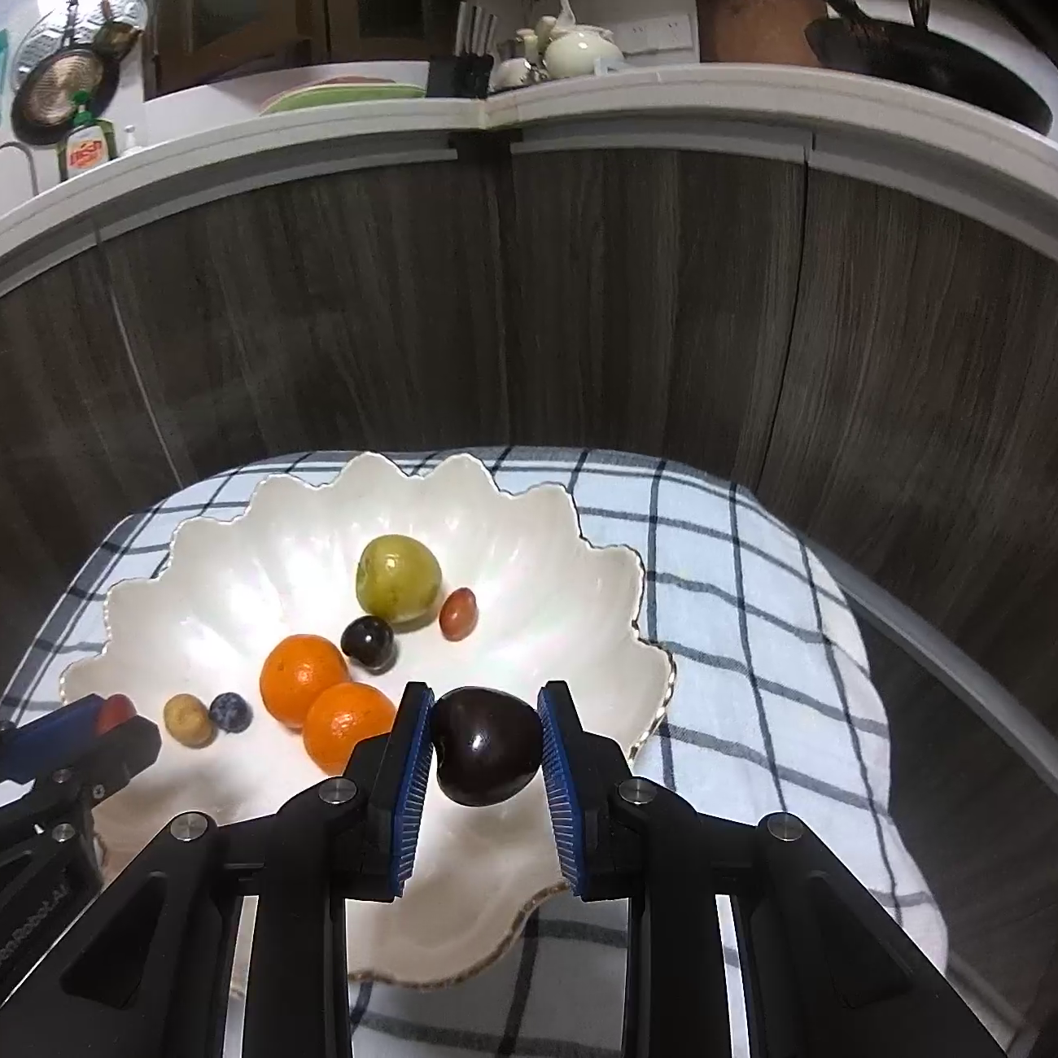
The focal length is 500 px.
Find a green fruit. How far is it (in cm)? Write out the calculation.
Position in the image: (398, 574)
Opposite edges: (359, 562), (437, 596)
Apparent size = √((437 - 359)² + (596 - 562)²) = 85 px
Actual size ≈ 4.5 cm
Distance = focal length × actual size / apparent size = 500 × 4.5 / 85 = 26.5 cm
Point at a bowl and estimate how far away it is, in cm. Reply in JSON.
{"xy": [267, 574], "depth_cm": 29.3}
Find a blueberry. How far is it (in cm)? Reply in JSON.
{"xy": [231, 714], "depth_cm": 22.5}
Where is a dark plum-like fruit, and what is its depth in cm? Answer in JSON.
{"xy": [484, 732], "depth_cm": 10.3}
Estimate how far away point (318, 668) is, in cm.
21.7
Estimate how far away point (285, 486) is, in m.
0.296
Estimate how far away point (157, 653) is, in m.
0.239
